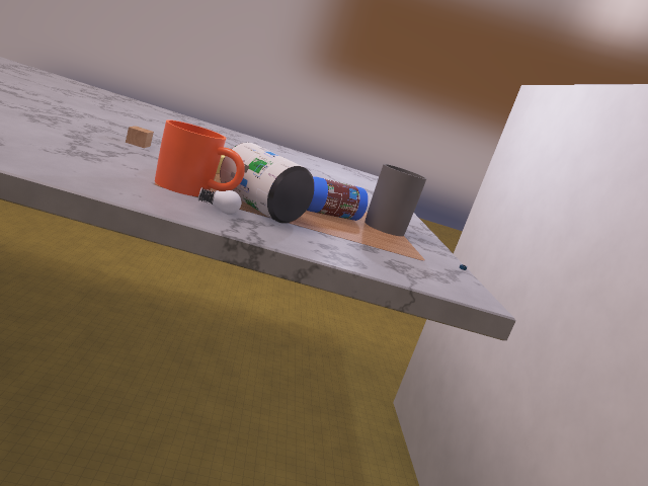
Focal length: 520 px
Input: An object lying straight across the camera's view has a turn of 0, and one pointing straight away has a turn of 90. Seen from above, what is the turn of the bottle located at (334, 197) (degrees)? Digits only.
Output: 27
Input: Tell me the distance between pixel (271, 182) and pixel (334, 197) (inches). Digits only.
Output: 6.1
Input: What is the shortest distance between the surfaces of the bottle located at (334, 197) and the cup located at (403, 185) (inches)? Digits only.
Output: 0.7
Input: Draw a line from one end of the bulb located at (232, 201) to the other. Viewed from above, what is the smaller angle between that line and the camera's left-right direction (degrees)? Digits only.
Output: 5
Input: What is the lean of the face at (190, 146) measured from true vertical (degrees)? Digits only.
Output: 1
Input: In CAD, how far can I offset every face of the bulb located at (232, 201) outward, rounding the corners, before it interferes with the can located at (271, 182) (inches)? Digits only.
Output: 0.9
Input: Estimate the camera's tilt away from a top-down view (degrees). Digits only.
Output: 75
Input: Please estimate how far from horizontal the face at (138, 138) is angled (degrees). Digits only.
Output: 90
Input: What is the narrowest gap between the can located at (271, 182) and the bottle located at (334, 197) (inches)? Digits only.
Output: 1.0
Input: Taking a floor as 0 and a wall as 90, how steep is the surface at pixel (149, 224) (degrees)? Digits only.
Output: 90
